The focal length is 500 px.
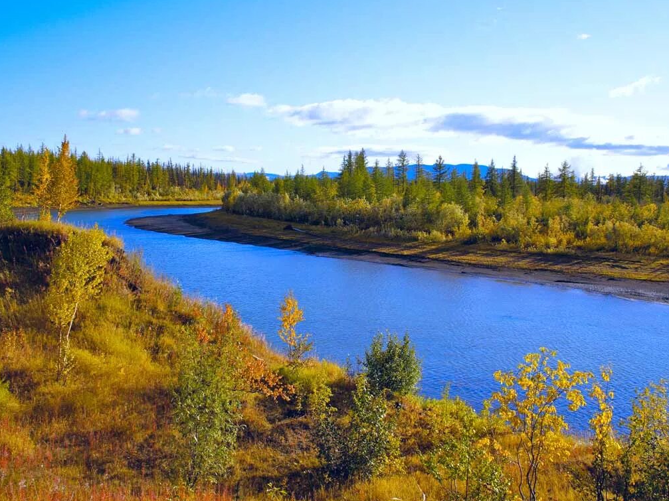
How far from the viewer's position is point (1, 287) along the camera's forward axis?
638 inches

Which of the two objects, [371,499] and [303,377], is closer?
[371,499]

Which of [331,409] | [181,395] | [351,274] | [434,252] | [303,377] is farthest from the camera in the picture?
[434,252]

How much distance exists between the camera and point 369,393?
1171 centimetres

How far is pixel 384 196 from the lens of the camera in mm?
72979

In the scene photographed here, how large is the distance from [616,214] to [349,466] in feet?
164

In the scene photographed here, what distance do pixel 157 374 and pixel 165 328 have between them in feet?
9.36

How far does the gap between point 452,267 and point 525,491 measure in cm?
3759

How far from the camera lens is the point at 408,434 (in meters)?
13.1

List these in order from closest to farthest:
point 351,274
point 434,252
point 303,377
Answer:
point 303,377
point 351,274
point 434,252

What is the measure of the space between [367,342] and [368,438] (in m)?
12.2

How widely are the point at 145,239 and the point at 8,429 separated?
2069 inches

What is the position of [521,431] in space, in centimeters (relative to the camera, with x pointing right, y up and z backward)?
(312, -303, -848)

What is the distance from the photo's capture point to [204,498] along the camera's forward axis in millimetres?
7476

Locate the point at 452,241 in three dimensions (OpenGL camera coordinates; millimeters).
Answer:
(12919, 937, -55323)

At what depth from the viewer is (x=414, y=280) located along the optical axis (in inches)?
1601

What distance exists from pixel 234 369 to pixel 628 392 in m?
14.9

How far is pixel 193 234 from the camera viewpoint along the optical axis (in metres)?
68.9

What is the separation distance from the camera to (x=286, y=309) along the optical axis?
626 inches

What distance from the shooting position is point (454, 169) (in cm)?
7935

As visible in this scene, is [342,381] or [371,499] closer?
[371,499]

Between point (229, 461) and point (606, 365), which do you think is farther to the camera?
point (606, 365)

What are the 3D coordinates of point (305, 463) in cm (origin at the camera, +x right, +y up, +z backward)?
(-65, -473, -1113)
